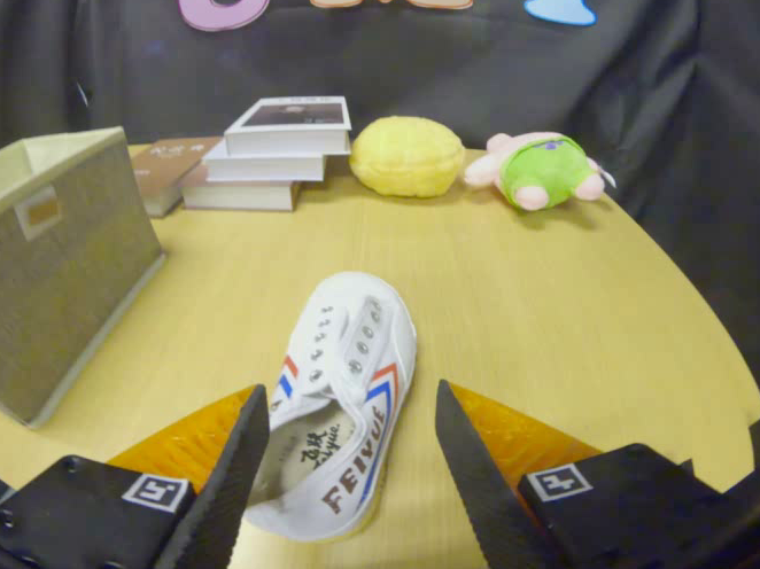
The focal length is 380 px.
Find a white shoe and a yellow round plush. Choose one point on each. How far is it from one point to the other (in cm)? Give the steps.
White shoe: at (340, 391), depth ≈ 20.2 cm
Yellow round plush: at (406, 156), depth ≈ 50.2 cm
Gap across the image ≈ 25.2 cm
Depth gap = 50.2 − 20.2 = 30.0 cm
Straight-line distance = √(gap across the image² + depth gap²) = √(25.2² + 30.0²) = 39.2 cm
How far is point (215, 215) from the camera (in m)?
0.52
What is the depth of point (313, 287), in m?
0.39
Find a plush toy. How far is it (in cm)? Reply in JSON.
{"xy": [540, 168], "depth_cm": 45.4}
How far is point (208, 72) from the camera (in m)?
0.89
